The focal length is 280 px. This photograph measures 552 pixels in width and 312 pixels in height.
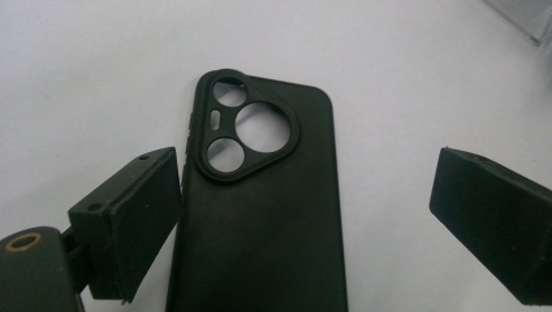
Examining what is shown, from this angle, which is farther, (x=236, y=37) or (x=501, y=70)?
(x=501, y=70)

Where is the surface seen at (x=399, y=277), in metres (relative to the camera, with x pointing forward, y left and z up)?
(0.147, -0.064, -0.064)

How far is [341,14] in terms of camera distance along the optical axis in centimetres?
21.3

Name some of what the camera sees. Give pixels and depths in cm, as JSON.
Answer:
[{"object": "black phone case", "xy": [261, 215], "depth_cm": 13.0}]

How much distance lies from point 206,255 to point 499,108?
240 millimetres

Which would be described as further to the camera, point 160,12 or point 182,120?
point 160,12

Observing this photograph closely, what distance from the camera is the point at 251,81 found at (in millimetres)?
155

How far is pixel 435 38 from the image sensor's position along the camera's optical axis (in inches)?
9.13

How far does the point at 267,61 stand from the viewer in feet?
0.584

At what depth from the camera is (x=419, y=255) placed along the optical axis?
155mm

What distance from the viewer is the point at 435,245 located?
160 mm

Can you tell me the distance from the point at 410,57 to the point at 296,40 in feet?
0.303

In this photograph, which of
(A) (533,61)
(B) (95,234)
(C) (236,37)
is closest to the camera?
(B) (95,234)

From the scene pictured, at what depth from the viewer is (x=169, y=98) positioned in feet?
0.498

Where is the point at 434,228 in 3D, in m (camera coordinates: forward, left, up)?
(0.163, -0.092, -0.042)

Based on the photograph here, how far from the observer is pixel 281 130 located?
0.531 ft

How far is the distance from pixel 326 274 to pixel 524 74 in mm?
258

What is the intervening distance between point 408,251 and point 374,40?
150 millimetres
